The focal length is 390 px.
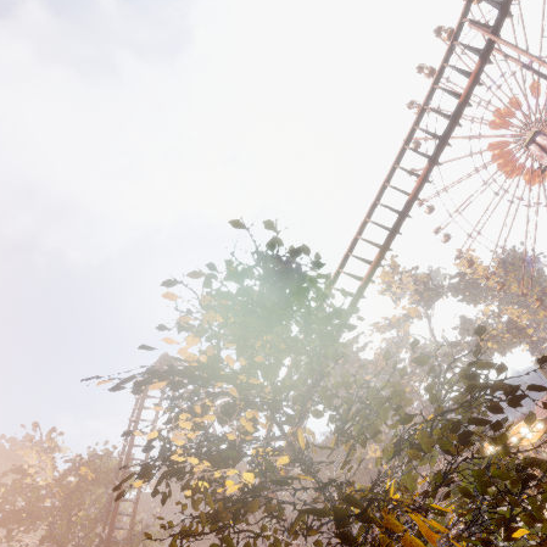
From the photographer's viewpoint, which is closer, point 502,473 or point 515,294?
point 502,473

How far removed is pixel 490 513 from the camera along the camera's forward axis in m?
4.44

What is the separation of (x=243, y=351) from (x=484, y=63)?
654 inches

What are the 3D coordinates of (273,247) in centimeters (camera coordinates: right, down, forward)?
(0, -34, 490)

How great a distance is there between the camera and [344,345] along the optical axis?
521 centimetres

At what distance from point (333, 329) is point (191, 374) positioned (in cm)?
192

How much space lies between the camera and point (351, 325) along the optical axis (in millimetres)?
5153

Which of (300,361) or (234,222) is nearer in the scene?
(234,222)

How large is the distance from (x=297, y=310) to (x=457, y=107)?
1495 centimetres

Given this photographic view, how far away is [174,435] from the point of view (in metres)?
5.19

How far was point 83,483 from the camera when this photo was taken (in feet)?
118

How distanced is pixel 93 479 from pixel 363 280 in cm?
3045

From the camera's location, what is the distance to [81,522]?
97.2ft

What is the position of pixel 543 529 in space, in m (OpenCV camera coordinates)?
(2.41, 2.26, 3.62)

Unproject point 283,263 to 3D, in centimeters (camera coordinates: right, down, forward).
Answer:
(13, -15, 507)

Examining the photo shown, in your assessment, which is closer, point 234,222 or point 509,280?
point 234,222

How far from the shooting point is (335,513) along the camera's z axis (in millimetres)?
2888

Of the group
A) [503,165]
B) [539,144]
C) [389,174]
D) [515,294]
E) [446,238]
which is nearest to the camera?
[389,174]

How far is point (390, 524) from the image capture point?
2778 millimetres

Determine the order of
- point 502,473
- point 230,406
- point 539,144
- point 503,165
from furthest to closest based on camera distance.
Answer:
point 503,165 → point 539,144 → point 230,406 → point 502,473

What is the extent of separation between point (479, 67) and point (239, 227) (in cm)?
1574

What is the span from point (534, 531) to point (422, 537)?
145cm

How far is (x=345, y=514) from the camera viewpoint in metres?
2.94
